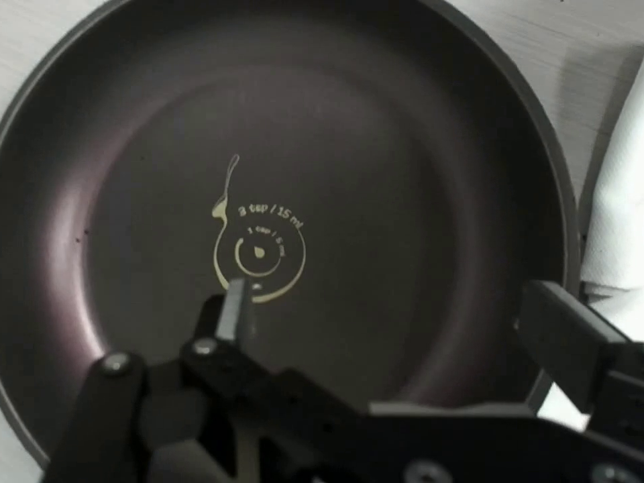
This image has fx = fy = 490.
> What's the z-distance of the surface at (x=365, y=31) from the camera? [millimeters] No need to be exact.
282 mm.
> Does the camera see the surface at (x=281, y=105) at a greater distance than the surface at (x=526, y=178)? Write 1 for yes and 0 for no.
1
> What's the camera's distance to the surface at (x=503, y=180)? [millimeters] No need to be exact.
268 mm.
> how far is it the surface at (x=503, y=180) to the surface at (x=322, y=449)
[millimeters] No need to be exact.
221 mm.
